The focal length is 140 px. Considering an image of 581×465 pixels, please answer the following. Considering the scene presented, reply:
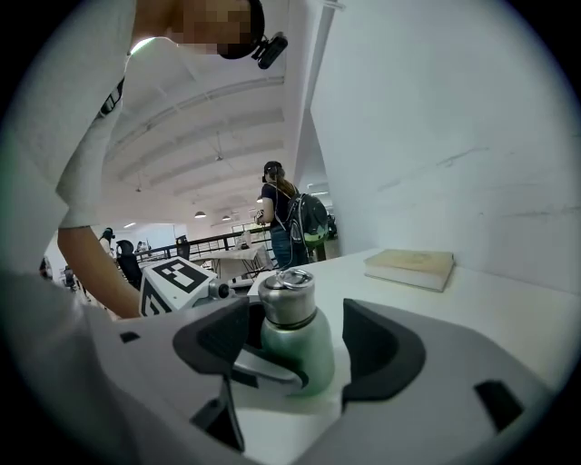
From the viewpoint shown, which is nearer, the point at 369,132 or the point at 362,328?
the point at 362,328

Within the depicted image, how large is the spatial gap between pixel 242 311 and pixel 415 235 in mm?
581

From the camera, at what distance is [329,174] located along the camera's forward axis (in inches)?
46.56

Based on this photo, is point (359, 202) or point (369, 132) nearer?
point (369, 132)

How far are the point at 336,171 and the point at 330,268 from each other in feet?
2.68

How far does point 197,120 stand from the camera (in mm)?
2093

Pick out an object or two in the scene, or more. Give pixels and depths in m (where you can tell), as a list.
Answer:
- backpack (291, 218)
- cup (300, 350): 0.099 m

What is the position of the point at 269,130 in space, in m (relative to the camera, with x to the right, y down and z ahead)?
(-0.665, -2.797, 3.176)

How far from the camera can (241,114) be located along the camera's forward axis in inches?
96.10

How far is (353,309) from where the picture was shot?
6.9 centimetres

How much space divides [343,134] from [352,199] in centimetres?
43.0

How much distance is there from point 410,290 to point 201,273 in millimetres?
406

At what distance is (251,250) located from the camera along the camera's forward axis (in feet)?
6.32

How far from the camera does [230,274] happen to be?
7.159 ft

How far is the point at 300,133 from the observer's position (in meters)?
1.65

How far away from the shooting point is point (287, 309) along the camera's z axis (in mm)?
105

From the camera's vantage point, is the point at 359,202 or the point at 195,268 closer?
the point at 195,268

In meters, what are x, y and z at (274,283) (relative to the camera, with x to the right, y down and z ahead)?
(-0.017, 0.043, 0.115)
